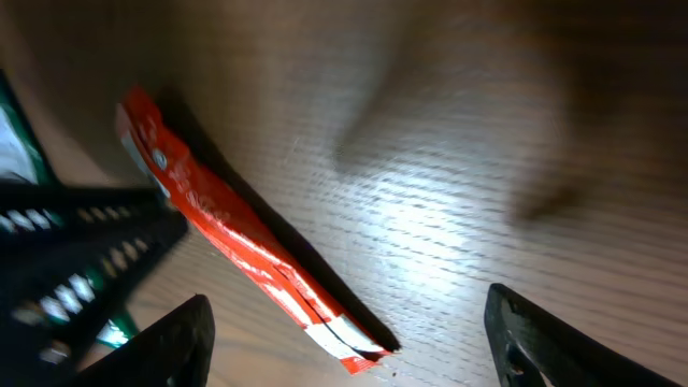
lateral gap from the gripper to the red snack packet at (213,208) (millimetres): left by 49
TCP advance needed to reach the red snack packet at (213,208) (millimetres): 48
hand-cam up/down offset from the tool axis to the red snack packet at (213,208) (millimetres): up by 9
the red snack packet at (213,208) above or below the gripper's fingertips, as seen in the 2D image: above
